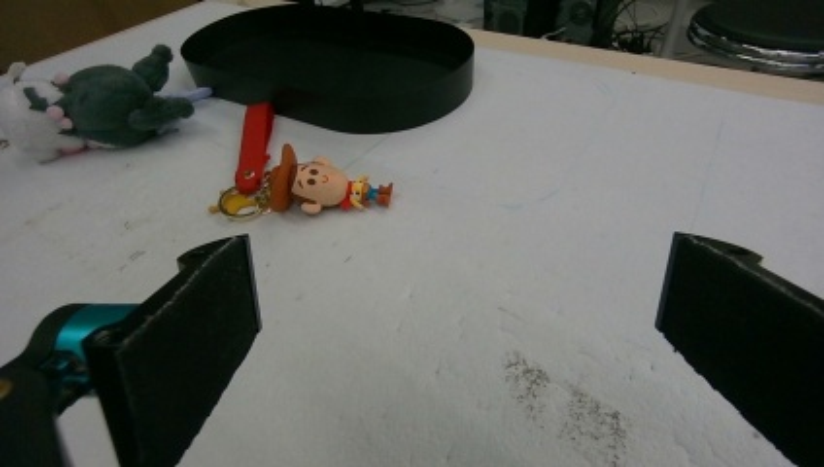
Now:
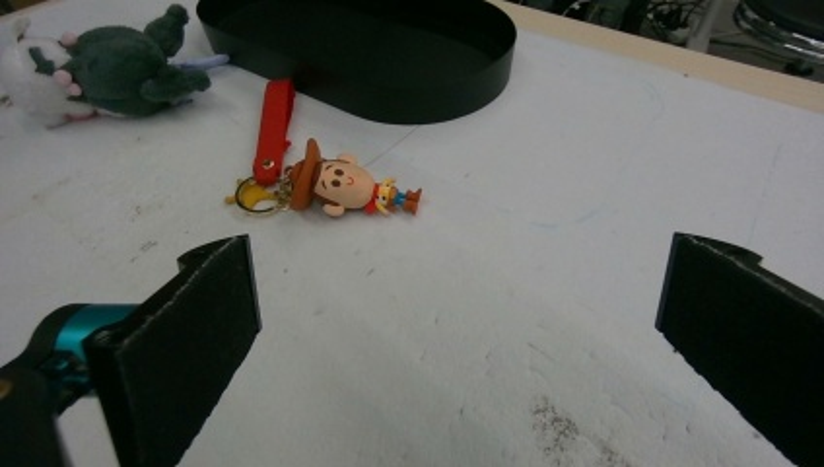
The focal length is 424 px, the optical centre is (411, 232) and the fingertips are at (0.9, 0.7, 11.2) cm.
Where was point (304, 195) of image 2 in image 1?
[282, 196]
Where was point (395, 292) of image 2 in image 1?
[371, 274]
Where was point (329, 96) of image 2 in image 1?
[306, 115]
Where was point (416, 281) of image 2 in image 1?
[391, 263]
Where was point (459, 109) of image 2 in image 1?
[427, 115]
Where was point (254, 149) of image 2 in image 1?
[235, 164]
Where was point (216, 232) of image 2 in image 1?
[202, 238]
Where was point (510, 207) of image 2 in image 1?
[477, 193]
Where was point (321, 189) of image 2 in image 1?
[298, 189]
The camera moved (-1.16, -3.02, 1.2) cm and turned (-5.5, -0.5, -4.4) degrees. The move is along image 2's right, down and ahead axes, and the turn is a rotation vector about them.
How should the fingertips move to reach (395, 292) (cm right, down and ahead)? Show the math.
In image 1: (371, 274)
Lens distortion: small
With the camera's turn undone = (371, 274) rotated by (5.5, 0.5, 4.4) degrees = (373, 230)
Shift in y = 230 - 292 = -62 px
Pixels from centre = 230 - 232 = -2 px
Depth = (focal length * move down - pixels from centre * move ahead) / shift = (424 * (-3.02) - (-2) * 1.2) / (-62) = (-1280.48 - (-2.4)) / (-62) = -1278.08 / (-62) = 20.6 cm
Right of the camera = (x - centre x) * depth / focal length = (395 - 411) * 20.6 / 424 = -0.8 cm
Down from the camera = (y - centre y) * depth / focal length = (292 - 232) * 20.6 / 424 = 2.9 cm
Offset = (right, down, depth) - fingertips = (-0.8, 2.9, 20.6) - (0.9, 0.7, 11.2) = (-1.7, 2.2, 9.4) cm
Between the fingers? no
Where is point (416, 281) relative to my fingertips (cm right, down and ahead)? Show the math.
In image 1: (391, 263)
Lens distortion: small
With the camera's turn undone = (391, 263) rotated by (5.5, 0.5, 4.4) degrees = (394, 221)
Shift in y = 221 - 281 = -60 px
Pixels from centre = 221 - 232 = -11 px
Depth = (focal length * move down - pixels from centre * move ahead) / shift = (424 * (-3.02) - (-11) * 1.2) / (-60) = (-1280.48 - (-13.2)) / (-60) = -1267.28 / (-60) = 21.1 cm
Right of the camera = (x - centre x) * depth / focal length = (416 - 411) * 21.1 / 424 = 0.2 cm
Down from the camera = (y - centre y) * depth / focal length = (281 - 232) * 21.1 / 424 = 2.4 cm
Offset = (right, down, depth) - fingertips = (0.2, 2.4, 21.1) - (0.9, 0.7, 11.2) = (-0.7, 1.7, 9.9) cm
Between the fingers? no
